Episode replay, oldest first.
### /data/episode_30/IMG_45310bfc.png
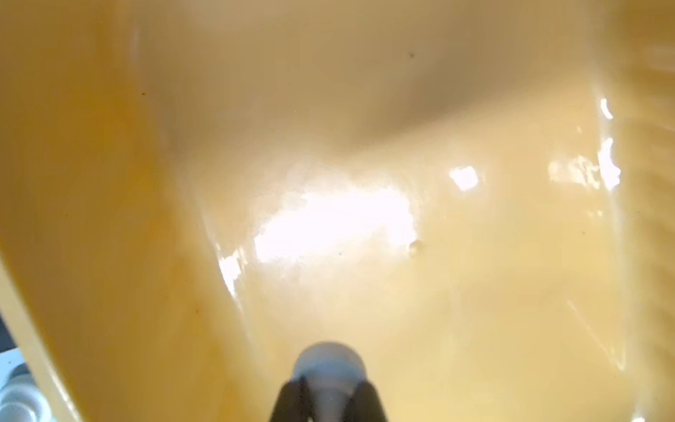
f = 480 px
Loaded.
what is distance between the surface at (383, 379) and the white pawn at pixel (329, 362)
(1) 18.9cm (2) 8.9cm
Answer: 2
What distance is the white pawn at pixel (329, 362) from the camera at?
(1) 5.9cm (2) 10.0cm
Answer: 2
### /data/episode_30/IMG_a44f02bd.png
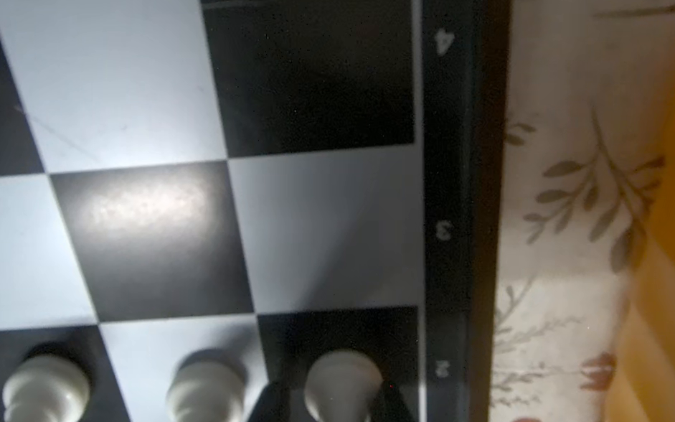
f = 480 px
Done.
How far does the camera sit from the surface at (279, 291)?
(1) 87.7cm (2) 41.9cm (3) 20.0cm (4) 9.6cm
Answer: 4
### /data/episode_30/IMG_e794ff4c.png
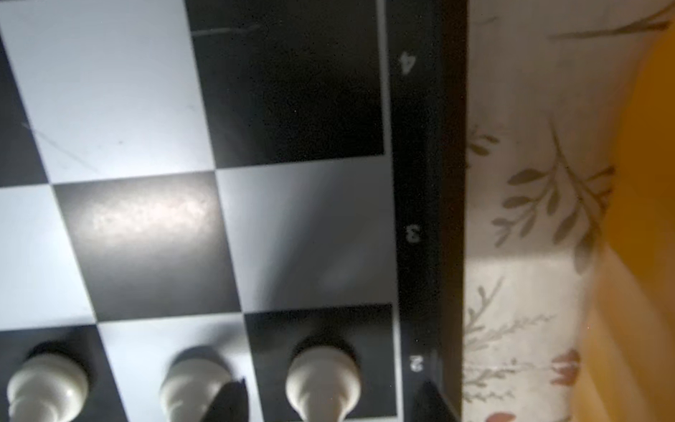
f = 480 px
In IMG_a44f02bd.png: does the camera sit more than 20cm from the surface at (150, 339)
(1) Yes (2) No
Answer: 2
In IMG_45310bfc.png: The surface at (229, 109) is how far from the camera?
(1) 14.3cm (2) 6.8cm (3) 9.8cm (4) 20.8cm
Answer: 1
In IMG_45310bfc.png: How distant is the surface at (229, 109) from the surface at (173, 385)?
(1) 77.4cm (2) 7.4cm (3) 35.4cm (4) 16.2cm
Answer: 2
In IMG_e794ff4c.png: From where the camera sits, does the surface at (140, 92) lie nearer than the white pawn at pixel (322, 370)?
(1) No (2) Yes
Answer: 2
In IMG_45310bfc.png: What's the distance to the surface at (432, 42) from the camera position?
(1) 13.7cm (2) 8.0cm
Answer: 1
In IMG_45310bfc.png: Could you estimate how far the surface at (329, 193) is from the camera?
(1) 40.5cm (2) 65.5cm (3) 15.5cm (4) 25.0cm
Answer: 3
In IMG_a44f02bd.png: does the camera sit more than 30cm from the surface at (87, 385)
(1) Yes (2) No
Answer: 2
